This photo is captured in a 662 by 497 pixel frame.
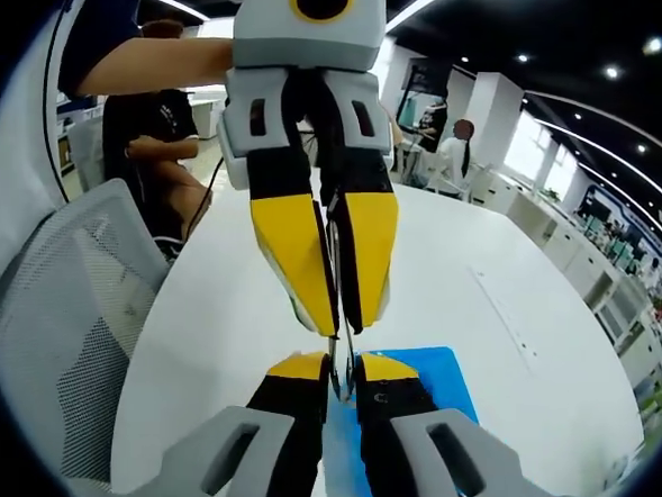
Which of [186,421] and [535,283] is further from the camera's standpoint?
[535,283]

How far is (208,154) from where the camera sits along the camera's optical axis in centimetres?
271.3

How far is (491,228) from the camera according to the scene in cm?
72.8

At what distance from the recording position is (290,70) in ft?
0.32

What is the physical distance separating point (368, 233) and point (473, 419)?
0.747 feet

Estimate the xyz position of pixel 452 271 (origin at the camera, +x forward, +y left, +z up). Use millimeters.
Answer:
(447, -251, -48)

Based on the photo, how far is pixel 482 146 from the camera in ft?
10.52

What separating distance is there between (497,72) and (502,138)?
1.26 meters

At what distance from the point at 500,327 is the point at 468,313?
0.08 m

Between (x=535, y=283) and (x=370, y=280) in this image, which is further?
(x=535, y=283)

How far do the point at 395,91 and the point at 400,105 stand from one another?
231.9cm

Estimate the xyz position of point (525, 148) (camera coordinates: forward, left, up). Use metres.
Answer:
(3.393, -4.018, 2.093)

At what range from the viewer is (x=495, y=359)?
0.912 ft

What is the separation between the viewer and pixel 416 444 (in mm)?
43

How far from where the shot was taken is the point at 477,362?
0.27 m

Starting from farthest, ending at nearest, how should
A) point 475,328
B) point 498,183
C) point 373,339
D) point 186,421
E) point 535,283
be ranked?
point 498,183 > point 535,283 > point 475,328 > point 373,339 > point 186,421

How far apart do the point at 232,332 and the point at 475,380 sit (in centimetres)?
32.6

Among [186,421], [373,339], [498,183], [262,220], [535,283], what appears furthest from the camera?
[498,183]

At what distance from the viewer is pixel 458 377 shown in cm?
20.0

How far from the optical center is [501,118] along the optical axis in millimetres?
2851

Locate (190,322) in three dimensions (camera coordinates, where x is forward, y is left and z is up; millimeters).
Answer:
(244, 172, -89)

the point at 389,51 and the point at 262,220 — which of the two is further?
the point at 389,51

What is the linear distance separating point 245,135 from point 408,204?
67.4cm
